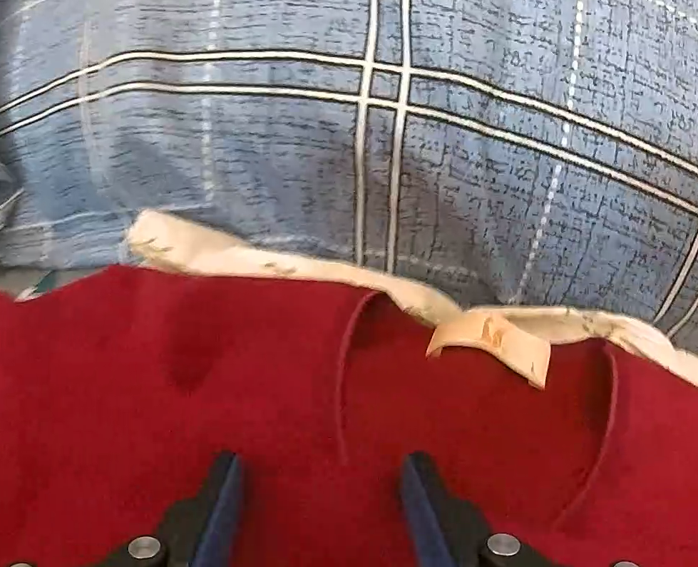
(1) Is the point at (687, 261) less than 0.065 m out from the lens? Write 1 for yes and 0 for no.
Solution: 0
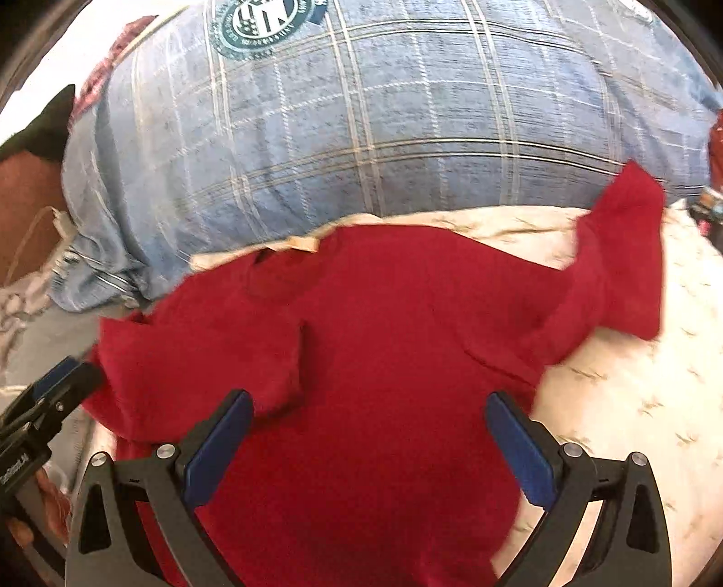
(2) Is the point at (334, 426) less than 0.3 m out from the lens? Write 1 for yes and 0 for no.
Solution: 1
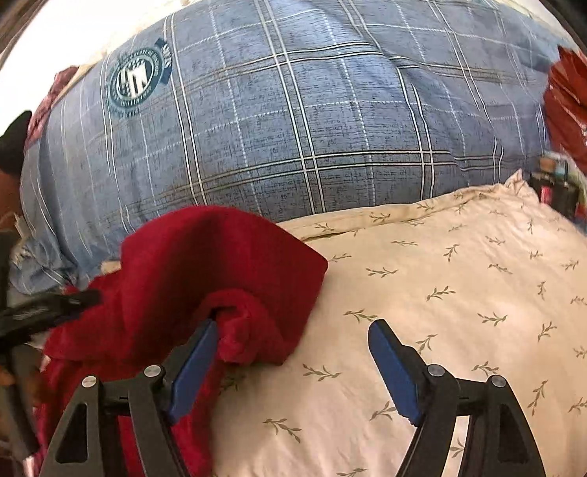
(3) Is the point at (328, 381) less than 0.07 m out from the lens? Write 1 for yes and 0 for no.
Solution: 0
